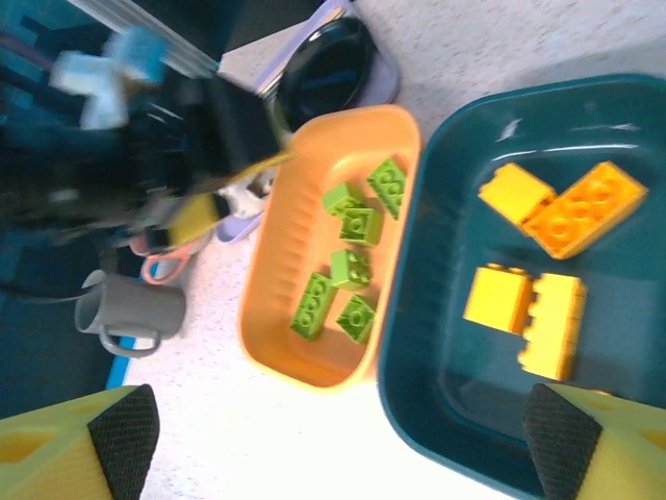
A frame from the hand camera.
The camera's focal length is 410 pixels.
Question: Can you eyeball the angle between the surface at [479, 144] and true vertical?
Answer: 8°.

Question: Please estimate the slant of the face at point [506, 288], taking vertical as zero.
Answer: 89°.

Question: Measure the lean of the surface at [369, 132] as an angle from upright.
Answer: 6°.

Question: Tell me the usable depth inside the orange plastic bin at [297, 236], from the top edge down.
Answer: 6.2 centimeters.

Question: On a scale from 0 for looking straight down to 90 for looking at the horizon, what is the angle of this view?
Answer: 43°.

